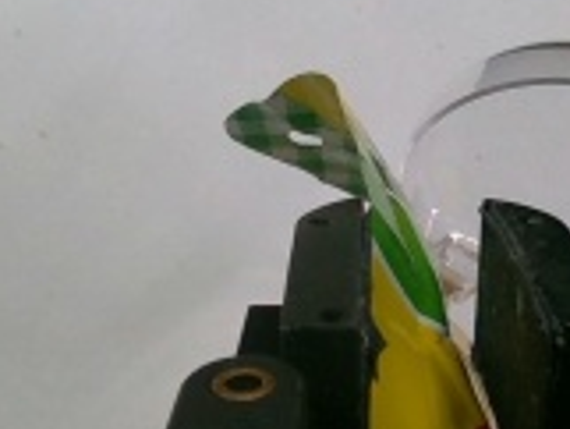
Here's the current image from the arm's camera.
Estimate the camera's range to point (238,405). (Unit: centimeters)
about 7.0 cm

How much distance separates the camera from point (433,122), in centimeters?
about 19.2 cm

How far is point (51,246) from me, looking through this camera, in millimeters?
about 290 mm

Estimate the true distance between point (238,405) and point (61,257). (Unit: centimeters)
about 23.3 cm

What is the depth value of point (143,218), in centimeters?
about 30.7 cm

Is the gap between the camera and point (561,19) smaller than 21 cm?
no

